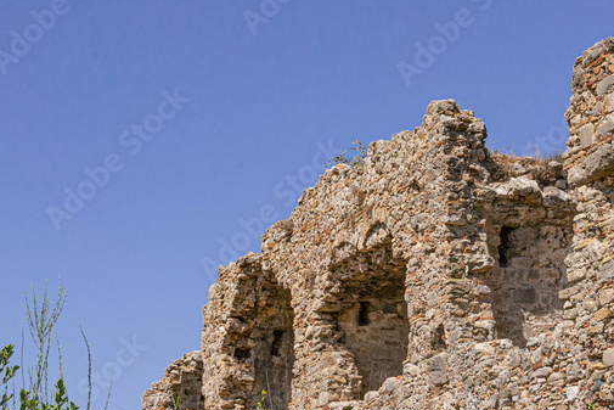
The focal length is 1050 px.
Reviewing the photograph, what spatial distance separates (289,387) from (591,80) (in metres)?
9.57

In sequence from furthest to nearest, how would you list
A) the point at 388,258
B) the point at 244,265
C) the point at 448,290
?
1. the point at 244,265
2. the point at 388,258
3. the point at 448,290

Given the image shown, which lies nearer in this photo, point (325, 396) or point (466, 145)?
point (466, 145)

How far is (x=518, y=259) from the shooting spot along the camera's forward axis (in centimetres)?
1156

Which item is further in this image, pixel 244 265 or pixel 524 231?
pixel 244 265

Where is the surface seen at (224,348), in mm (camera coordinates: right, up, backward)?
(-1295, -2262, -16744)

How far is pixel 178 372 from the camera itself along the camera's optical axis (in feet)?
63.6

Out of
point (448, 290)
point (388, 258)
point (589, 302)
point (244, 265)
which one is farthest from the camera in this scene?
point (244, 265)

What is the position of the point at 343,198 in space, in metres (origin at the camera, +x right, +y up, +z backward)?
(0.48, 0.08, -13.70)

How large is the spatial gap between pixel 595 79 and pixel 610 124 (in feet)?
1.75

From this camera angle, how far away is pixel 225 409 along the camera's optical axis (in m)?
16.5

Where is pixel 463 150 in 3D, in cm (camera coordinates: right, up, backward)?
(170, 59, -1136)

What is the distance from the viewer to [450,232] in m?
11.1

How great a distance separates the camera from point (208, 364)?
1766 cm

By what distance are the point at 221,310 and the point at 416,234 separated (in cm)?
618

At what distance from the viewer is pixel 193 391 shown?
19.5 meters

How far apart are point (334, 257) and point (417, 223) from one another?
2.23 m

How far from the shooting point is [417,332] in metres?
11.4

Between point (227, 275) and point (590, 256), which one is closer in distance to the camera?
point (590, 256)

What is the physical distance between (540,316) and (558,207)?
1.25 meters

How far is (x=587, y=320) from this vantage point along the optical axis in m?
8.32

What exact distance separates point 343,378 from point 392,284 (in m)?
1.46

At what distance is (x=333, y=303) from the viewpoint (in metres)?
14.0
